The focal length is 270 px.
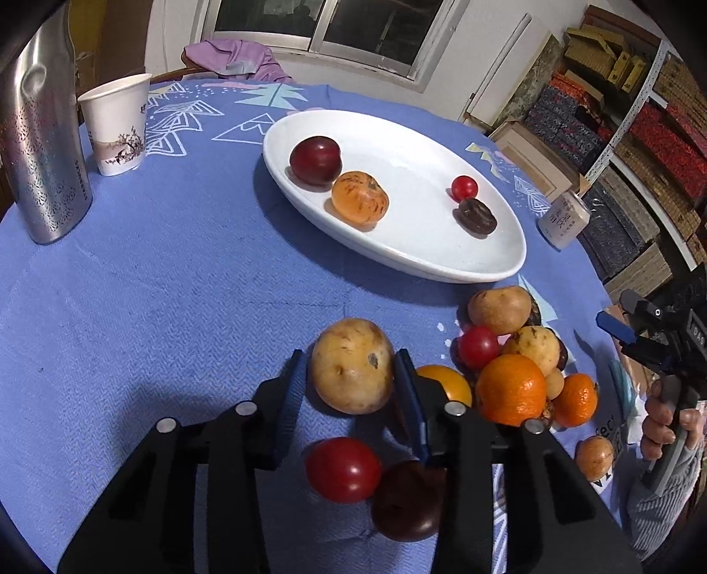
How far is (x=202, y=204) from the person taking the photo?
0.171m

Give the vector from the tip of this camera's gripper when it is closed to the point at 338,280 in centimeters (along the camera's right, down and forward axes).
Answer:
(-0.7, -4.1, 3.8)

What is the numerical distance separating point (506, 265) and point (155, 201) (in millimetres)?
277

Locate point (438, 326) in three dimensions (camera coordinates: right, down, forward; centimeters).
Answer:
(6.0, 2.4, 17.5)

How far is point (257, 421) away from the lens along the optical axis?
0.072m

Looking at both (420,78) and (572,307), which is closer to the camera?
(572,307)

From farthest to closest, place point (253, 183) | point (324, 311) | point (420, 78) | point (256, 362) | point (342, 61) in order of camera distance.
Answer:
point (420, 78) > point (342, 61) > point (253, 183) > point (324, 311) > point (256, 362)

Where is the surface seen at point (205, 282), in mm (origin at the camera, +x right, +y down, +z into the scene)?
(-82, -5, 139)

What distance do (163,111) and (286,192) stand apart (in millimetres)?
287

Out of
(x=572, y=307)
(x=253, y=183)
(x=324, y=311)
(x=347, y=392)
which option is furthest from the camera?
(x=572, y=307)

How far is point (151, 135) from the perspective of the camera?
205mm

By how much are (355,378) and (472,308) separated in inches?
4.30

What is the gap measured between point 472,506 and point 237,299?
140 mm

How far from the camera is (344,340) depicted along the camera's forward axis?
111 mm

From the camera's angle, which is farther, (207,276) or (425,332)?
(425,332)

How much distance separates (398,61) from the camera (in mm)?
1028

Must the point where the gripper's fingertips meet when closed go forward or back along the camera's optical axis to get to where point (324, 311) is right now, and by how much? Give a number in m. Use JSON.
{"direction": "forward", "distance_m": 0.023}

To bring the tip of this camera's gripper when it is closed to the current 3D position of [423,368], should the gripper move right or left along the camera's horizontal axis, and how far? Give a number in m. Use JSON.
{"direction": "right", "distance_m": 0.036}

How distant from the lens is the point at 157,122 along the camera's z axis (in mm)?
220

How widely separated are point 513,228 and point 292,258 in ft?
0.713

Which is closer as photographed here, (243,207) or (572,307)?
(243,207)

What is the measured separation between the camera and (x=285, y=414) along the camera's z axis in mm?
80

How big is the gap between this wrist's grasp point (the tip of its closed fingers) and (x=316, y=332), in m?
0.026

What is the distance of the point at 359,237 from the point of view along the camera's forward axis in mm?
141

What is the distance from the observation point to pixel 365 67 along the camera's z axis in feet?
3.308

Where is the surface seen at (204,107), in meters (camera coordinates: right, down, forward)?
(-0.194, -0.247, 0.264)

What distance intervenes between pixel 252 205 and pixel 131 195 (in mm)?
108
